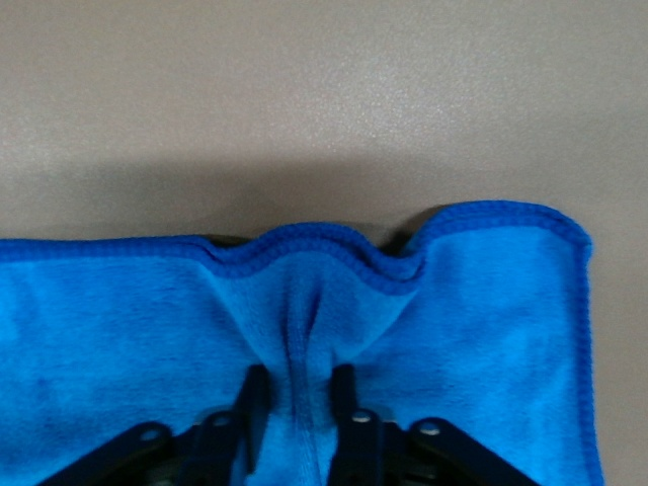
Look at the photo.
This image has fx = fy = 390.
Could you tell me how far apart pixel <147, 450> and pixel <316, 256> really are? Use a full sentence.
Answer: As the crow flies, pixel <147, 450> to pixel <316, 256> is 2.9 inches.
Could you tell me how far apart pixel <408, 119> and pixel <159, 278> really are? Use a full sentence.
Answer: The estimated distance from pixel <159, 278> to pixel <408, 119> is 4.2 inches.
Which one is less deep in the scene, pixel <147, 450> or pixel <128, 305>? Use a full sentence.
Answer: Comparing pixel <147, 450> with pixel <128, 305>, the nearer to the camera is pixel <147, 450>.
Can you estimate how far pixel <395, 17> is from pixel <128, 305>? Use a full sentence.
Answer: Between pixel <128, 305> and pixel <395, 17>, the distance is 5.5 inches.
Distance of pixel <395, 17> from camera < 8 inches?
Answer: Yes.
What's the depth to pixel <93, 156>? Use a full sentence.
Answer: From the viewpoint of this photo, pixel <93, 156> is 5.6 inches away.
